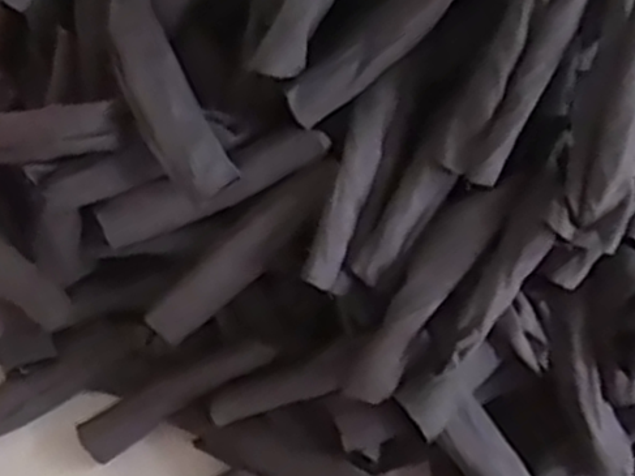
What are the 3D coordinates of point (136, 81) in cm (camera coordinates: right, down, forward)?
(-10.1, -8.8, 51.2)

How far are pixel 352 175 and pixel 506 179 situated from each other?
0.272 feet

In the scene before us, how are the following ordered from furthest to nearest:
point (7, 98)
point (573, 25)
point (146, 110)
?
point (7, 98) → point (146, 110) → point (573, 25)

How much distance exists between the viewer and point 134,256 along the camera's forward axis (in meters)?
0.588

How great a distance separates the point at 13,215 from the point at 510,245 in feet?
0.980

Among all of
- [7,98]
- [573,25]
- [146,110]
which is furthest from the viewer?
[7,98]

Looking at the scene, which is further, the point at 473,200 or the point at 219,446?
the point at 219,446

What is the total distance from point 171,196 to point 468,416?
8.60 inches

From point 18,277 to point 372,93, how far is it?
0.793ft

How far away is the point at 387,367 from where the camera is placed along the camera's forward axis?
0.513 meters

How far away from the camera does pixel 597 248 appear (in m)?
0.482

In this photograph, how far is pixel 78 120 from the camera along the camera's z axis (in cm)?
52.2

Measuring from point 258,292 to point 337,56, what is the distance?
155 mm

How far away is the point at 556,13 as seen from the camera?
45.8 centimetres

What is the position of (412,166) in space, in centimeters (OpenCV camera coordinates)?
(5.1, -3.9, 50.4)

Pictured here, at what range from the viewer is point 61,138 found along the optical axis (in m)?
0.529

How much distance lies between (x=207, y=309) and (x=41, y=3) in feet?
0.707

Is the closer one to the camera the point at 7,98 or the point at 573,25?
the point at 573,25

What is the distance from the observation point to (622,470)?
545 mm

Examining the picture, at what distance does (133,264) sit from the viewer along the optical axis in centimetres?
59.3

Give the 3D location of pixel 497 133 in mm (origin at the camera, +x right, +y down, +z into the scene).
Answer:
(93, -54, 483)

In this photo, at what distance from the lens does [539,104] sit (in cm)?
48.3

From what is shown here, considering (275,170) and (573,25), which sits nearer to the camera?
(573,25)
